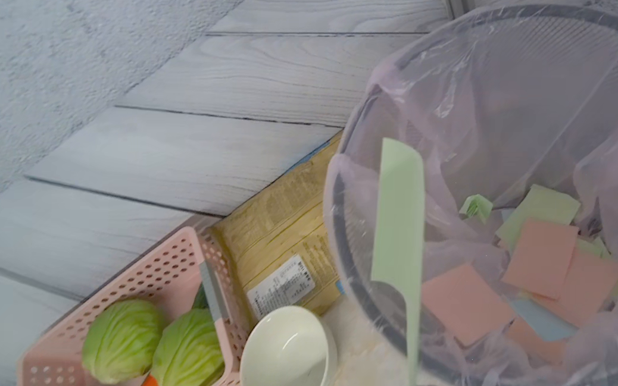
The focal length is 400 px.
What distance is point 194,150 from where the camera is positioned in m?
0.576

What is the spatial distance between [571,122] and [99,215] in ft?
1.879

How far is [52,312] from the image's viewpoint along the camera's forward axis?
0.675 m

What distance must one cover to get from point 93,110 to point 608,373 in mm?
552

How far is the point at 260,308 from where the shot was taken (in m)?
0.562

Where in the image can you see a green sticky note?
(399,216)

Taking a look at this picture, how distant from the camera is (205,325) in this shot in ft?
1.739

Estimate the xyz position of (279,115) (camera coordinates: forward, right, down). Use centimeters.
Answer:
(56.8, -3.4, -9.9)

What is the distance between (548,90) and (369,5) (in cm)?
28.3

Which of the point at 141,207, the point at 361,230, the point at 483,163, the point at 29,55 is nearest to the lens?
the point at 361,230

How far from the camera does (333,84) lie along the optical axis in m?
0.555

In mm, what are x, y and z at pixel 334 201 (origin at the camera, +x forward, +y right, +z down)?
(268, 19, 5)

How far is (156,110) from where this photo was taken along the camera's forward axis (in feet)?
1.780

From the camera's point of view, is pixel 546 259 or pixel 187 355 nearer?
pixel 546 259

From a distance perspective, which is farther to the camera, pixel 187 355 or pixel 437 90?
pixel 187 355

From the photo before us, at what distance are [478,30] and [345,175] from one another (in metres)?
0.147

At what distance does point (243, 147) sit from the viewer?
23.05 inches

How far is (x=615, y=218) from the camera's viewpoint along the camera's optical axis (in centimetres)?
28.3
